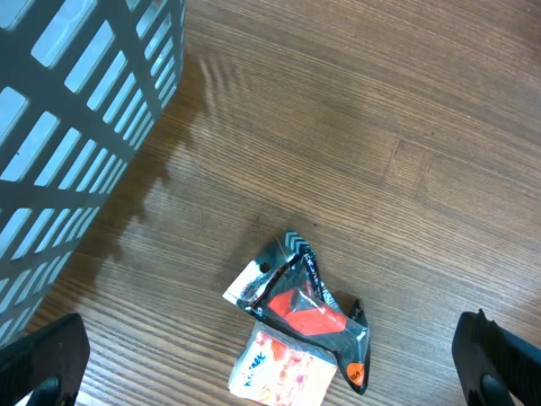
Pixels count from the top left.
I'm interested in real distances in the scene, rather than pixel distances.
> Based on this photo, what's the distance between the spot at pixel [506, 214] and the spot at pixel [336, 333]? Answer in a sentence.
Measured point to point, the spot at pixel [506, 214] and the spot at pixel [336, 333] are 20.7 centimeters apart.
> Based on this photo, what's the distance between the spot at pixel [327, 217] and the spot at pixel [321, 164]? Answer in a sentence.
Measured point to point, the spot at pixel [327, 217] and the spot at pixel [321, 164] are 4.8 centimeters apart.
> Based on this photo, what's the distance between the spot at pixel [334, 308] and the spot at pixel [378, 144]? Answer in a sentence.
Measured point to point, the spot at pixel [334, 308] and the spot at pixel [378, 144] are 15.2 centimeters apart.
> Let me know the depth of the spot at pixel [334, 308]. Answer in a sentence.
Seen from the camera, the spot at pixel [334, 308] lies at a depth of 29.7 centimeters.
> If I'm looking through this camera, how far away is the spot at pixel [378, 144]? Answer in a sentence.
Measured from the camera, the spot at pixel [378, 144] is 33.7 centimeters away.
